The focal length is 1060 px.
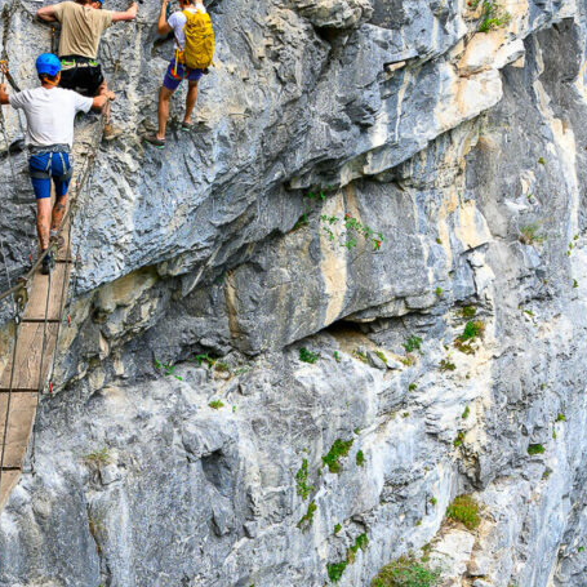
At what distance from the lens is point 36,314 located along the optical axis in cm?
692

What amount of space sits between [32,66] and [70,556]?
3511mm

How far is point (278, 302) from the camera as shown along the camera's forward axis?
10269mm

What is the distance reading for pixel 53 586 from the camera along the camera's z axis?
24.4ft

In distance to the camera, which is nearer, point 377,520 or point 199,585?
point 199,585

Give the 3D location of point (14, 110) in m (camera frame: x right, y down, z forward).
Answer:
(-1.85, -1.21, 7.00)

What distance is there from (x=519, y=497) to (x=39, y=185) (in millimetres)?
7899

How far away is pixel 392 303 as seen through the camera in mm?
11649

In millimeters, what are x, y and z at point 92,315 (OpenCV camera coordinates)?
(-1600, 172, 8322)

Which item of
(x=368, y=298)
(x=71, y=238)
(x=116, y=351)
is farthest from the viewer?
(x=368, y=298)

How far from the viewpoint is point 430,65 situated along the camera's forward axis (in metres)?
10.8

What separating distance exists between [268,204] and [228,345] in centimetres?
138

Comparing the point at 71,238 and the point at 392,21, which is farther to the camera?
the point at 392,21

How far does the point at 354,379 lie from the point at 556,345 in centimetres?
360

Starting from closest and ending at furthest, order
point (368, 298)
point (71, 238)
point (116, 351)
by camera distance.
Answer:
point (71, 238) < point (116, 351) < point (368, 298)

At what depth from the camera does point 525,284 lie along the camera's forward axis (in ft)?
43.6

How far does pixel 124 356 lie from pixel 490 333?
17.0 ft

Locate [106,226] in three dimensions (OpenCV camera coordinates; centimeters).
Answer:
(-138, -49, 775)

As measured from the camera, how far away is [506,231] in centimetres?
1316

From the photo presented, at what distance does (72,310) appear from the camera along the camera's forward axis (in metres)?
7.80

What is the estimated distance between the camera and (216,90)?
8325 millimetres

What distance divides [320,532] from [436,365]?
2.69 m

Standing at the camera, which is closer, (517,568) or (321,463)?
(321,463)
